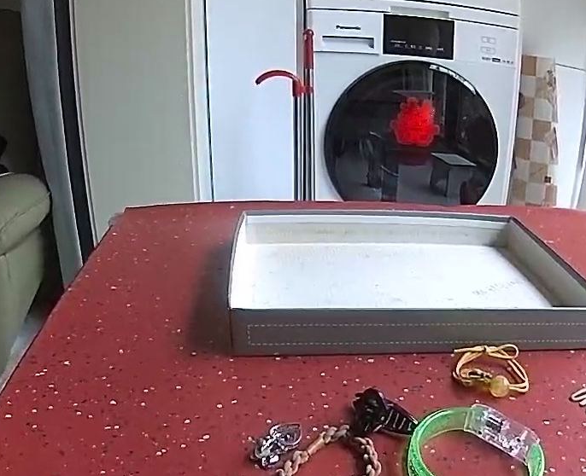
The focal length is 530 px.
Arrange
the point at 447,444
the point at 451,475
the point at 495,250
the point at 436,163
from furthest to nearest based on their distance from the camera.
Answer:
the point at 436,163, the point at 495,250, the point at 447,444, the point at 451,475

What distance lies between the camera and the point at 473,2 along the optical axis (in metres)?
1.287

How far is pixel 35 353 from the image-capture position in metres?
0.357

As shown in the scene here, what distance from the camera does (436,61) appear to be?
4.431ft

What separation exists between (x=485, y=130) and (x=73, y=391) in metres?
1.366

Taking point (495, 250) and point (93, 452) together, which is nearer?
point (93, 452)

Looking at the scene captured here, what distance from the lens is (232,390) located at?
12.48 inches

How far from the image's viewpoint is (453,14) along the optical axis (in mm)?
1303

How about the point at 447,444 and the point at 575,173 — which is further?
the point at 575,173

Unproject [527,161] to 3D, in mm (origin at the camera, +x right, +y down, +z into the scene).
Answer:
(713, -260, 1503)

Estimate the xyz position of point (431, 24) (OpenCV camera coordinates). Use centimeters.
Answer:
(37.0, -59.1, 131.4)

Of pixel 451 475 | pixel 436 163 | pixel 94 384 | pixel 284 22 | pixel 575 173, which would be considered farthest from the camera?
pixel 575 173

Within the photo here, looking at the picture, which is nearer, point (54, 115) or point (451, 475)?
point (451, 475)

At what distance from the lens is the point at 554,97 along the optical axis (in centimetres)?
144.8

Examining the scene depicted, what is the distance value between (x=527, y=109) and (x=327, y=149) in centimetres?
62.7

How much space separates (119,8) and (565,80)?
1.329 metres

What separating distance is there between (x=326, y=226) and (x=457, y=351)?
226mm

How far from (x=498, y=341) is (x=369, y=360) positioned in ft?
0.317

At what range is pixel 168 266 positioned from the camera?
1.644 feet

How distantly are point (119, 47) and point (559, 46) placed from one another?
1.306 m

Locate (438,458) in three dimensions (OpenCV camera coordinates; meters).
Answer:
(0.080, 0.116, 0.259)

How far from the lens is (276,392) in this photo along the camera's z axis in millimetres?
315

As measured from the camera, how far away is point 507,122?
1416 millimetres
